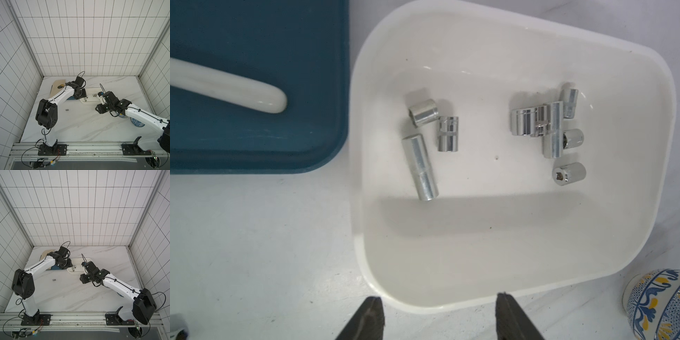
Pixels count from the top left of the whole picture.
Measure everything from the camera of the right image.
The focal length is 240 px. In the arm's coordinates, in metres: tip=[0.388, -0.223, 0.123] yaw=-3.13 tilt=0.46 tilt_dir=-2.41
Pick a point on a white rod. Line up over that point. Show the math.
White rod: pixel (188, 77)
Going straight down, the gripper lands at: (386, 216)
Offset right in the picture ≈ -0.104 m
Offset up in the picture ≈ 0.091 m
Picture right, in the arm's axes = (cos(yaw), sin(yaw)) = (cos(-3.13), sin(-3.13)) = (-1.000, -0.012)
Picture up, in the arm's axes = (-sin(yaw), cos(yaw)) = (0.012, -1.000)
Move = offset right × picture right + offset up × picture up = -0.104 × (-1.000, -0.012) + 0.091 × (0.012, -1.000) = (0.105, -0.090) m
New position = tip + move = (0.388, -0.223) + (0.105, -0.090) = (0.493, -0.313) m
Length of the move = √(0.105² + (-0.090)²) = 0.138 m
Lined up before the move (within 0.02 m)? 0.138 ≥ 0.02, so no
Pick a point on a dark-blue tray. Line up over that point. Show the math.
Dark-blue tray: pixel (231, 123)
Going straight down, the gripper lands at: (386, 216)
Offset right in the picture ≈ -0.092 m
Offset up in the picture ≈ 0.068 m
Picture right, in the arm's axes = (cos(yaw), sin(yaw)) = (cos(-3.13), sin(-3.13)) = (-1.000, -0.012)
Picture up, in the arm's axes = (-sin(yaw), cos(yaw)) = (0.012, -1.000)
Move = offset right × picture right + offset up × picture up = -0.092 × (-1.000, -0.012) + 0.068 × (0.012, -1.000) = (0.093, -0.067) m
New position = tip + move = (0.388, -0.223) + (0.093, -0.067) = (0.481, -0.290) m
Length of the move = √(0.093² + (-0.067)²) = 0.115 m
Lined up before the move (within 0.02 m)? 0.115 ≥ 0.02, so no
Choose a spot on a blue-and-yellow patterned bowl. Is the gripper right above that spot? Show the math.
Blue-and-yellow patterned bowl: pixel (674, 313)
Going straight down, the gripper lands at: (386, 216)
Offset right in the picture ≈ 0.354 m
Offset up in the picture ≈ -0.155 m
Picture right, in the arm's axes = (cos(yaw), sin(yaw)) = (cos(-3.13), sin(-3.13)) = (-1.000, -0.012)
Picture up, in the arm's axes = (-sin(yaw), cos(yaw)) = (0.012, -1.000)
Move = offset right × picture right + offset up × picture up = 0.354 × (-1.000, -0.012) + (-0.155) × (0.012, -1.000) = (-0.356, 0.151) m
New position = tip + move = (0.388, -0.223) + (-0.356, 0.151) = (0.032, -0.072) m
Length of the move = √((-0.356)² + 0.151²) = 0.387 m
Lined up (within 0.02 m)? 0.387 ≥ 0.02, so no
